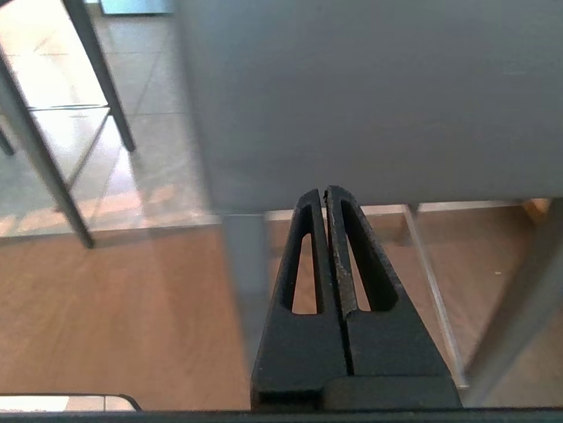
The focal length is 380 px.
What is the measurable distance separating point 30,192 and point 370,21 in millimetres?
1228

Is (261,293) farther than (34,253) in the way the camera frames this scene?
No

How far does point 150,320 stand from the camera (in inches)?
32.93

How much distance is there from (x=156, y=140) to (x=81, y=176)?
0.271 m

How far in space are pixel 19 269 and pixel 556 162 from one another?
1087 mm

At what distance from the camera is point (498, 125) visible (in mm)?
254

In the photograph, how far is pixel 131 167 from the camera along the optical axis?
122.2 centimetres

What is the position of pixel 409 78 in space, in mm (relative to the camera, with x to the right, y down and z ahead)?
(78, -81, 226)

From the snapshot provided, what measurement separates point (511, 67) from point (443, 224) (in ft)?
2.798

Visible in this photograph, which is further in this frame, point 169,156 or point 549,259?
point 169,156

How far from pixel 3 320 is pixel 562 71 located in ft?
3.434

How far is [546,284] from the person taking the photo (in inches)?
15.52

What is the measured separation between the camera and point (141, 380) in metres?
0.744

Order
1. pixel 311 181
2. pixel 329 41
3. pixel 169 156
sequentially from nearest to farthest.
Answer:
pixel 329 41, pixel 311 181, pixel 169 156

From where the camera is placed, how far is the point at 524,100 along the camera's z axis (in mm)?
241

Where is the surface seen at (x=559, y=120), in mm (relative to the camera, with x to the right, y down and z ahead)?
(195, -64, 253)

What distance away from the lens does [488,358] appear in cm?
52.6

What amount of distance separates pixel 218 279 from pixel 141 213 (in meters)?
0.328

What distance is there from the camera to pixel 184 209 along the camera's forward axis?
1084mm

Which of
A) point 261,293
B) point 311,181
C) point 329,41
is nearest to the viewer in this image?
point 329,41

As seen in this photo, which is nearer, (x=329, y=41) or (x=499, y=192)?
(x=329, y=41)

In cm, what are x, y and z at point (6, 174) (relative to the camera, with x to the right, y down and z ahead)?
(-85.9, -11.6, 120.6)

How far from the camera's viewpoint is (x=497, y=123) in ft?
0.826
